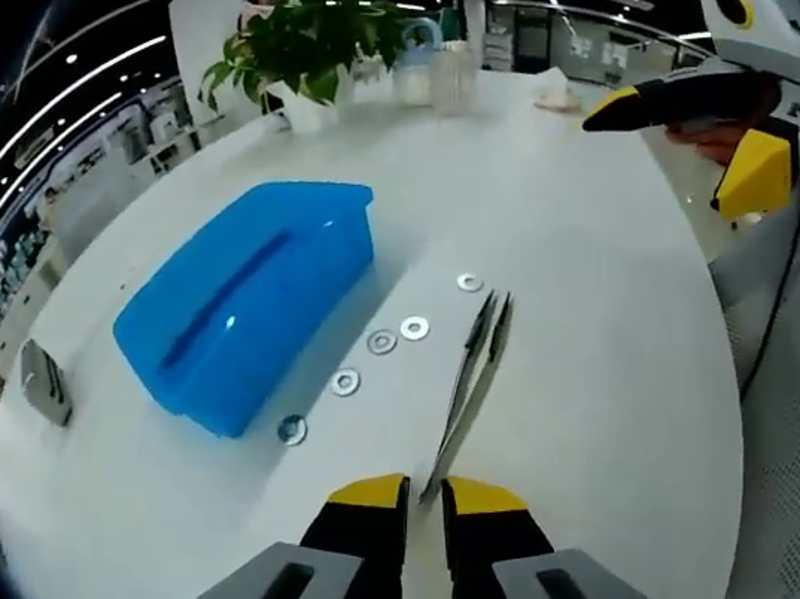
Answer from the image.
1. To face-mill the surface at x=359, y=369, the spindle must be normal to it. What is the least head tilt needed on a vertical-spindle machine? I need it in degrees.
0
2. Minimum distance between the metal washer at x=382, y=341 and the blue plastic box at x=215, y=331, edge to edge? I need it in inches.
1.1
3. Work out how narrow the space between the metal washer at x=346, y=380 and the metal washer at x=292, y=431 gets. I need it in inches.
0.8
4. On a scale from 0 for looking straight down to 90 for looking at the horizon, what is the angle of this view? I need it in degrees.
44
